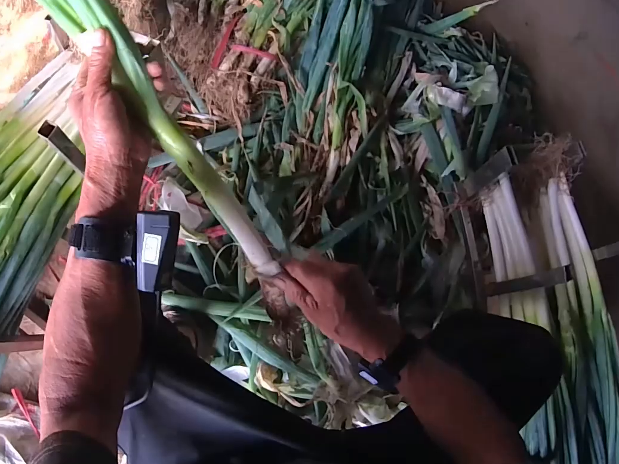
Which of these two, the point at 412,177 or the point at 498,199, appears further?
the point at 412,177

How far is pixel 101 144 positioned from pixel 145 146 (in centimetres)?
4.7

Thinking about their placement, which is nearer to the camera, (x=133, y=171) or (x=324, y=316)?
(x=133, y=171)

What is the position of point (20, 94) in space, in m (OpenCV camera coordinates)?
(-0.570, -0.278, 0.528)

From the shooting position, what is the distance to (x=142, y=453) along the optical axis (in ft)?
1.10

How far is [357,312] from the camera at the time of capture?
389 millimetres

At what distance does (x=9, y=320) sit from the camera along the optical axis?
46.3 centimetres

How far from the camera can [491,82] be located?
2.738ft

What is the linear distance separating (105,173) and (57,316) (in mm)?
135

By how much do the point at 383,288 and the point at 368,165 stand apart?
29.4cm

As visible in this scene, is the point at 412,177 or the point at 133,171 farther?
the point at 412,177

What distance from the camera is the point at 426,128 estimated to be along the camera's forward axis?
0.85 metres

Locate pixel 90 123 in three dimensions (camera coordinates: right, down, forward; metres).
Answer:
(-0.183, -0.092, 0.260)

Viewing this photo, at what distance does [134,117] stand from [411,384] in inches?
15.54

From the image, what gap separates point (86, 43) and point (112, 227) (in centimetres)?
17.7

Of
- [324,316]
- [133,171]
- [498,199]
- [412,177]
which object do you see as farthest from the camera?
[412,177]

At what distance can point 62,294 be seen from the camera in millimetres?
260

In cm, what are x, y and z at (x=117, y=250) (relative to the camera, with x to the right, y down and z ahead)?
(-16.1, 1.8, 27.9)

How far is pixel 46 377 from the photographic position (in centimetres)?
23.3

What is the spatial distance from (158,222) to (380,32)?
0.84 meters

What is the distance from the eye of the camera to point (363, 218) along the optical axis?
2.775ft

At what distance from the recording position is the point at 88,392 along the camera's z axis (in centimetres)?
24.4

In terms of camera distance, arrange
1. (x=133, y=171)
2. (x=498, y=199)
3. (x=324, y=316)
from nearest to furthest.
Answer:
1. (x=133, y=171)
2. (x=324, y=316)
3. (x=498, y=199)
